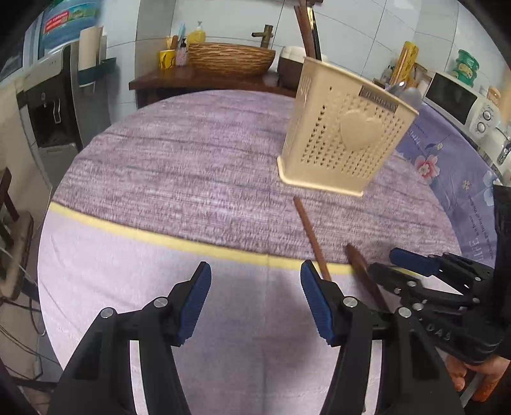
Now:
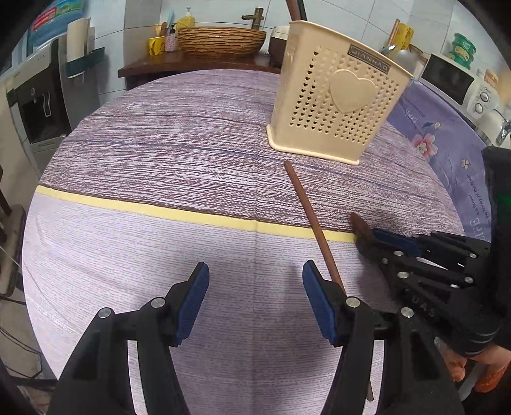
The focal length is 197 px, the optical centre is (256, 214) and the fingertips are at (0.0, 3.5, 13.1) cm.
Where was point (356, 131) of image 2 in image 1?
[362, 166]
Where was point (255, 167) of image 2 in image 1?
[267, 202]
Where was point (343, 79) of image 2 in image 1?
[352, 120]
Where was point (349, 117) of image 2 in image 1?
[356, 154]
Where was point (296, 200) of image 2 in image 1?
[304, 235]
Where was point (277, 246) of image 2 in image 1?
[286, 278]
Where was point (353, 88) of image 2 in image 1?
[361, 128]
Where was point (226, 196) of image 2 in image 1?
[241, 232]
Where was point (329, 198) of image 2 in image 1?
[333, 232]
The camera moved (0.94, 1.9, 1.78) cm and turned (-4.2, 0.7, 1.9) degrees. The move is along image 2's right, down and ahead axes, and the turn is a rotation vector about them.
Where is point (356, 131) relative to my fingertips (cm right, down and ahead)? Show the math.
Same point in image 1: (362, 166)
Lens distortion: too large to triangulate
Depth ~ 20.0 cm
Right of the camera ~ 12.2 cm
Down from the camera ~ -10.1 cm
Offset = (right, down, depth) - fingertips = (12.2, -10.1, 20.0) - (0.0, 3.5, 13.1) = (12.2, -13.6, 6.9) cm
Would closing now pinch that exact spot? no
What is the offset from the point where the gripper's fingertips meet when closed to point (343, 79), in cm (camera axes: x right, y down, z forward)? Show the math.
Same point in image 1: (352, 120)
Lens distortion: too large to triangulate
Depth ~ 14.4 cm
Right of the camera ~ 8.5 cm
Down from the camera ~ -13.1 cm
Offset = (right, down, depth) - fingertips = (8.5, -13.1, 14.4) - (0.0, 3.5, 13.1) = (8.5, -16.6, 1.3) cm
Would closing now pinch that exact spot? no
